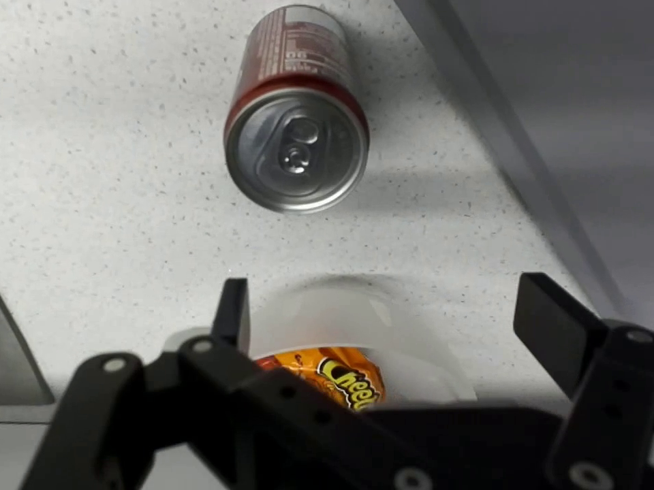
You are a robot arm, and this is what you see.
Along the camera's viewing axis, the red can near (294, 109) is 17.2 cm out.
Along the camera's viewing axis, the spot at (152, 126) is 28.6 cm out.
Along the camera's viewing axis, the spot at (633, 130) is 29.9 cm out.
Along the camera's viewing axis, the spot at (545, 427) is 9.2 cm out.
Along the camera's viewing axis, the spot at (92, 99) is 27.4 cm out.
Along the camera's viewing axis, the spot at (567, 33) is 26.2 cm out.
